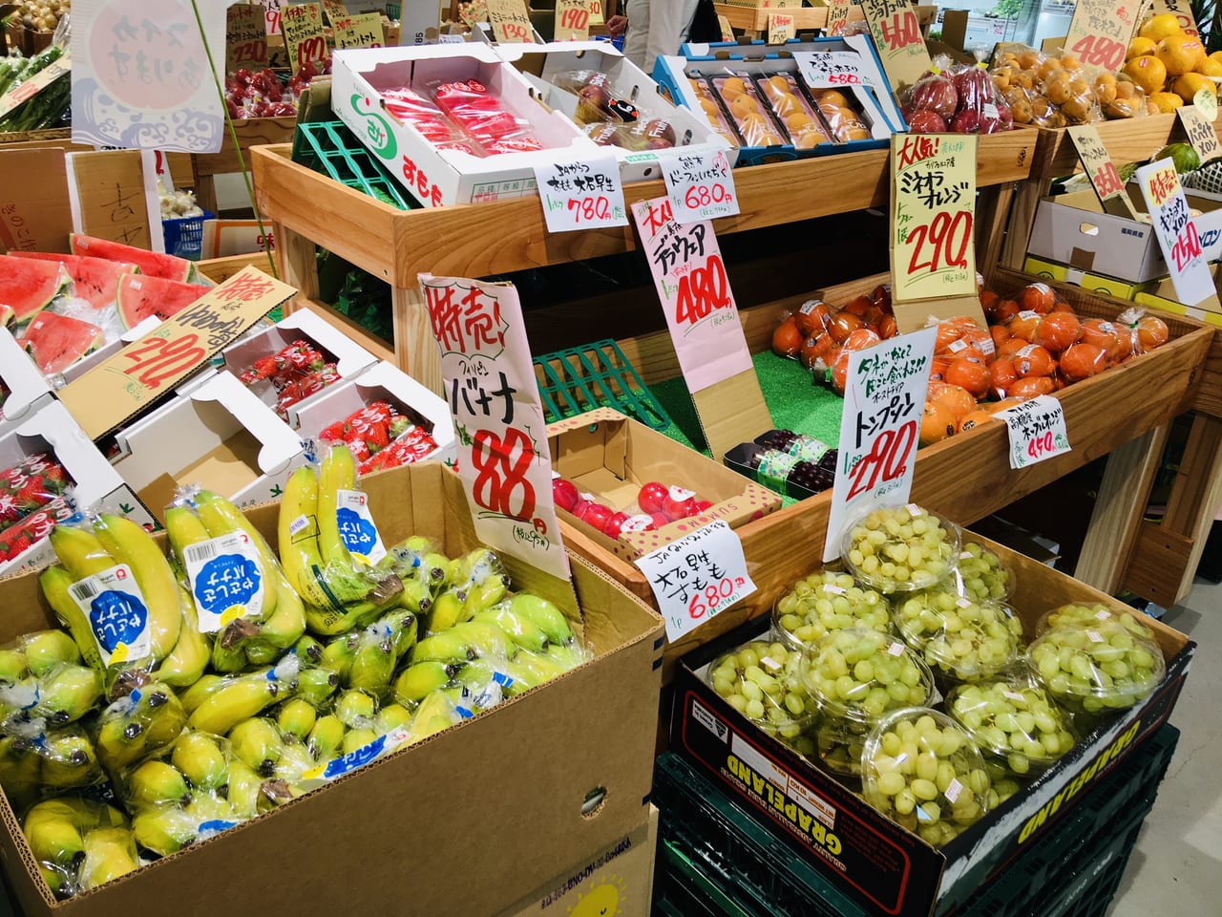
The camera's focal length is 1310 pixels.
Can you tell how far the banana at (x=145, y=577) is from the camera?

1.51 meters

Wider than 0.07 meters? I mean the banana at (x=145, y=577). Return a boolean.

False

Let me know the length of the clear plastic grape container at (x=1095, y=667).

0.19 meters

